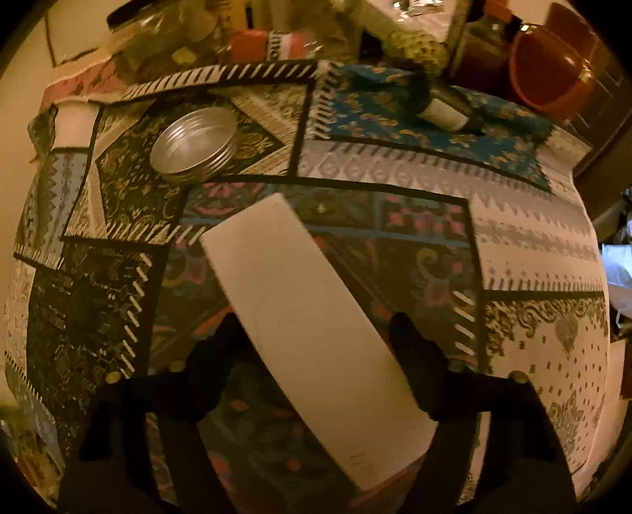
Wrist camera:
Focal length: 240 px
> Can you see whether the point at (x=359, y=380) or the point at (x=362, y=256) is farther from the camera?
the point at (x=362, y=256)
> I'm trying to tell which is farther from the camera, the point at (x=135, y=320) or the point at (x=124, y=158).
the point at (x=124, y=158)
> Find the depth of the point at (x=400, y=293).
4.9 inches
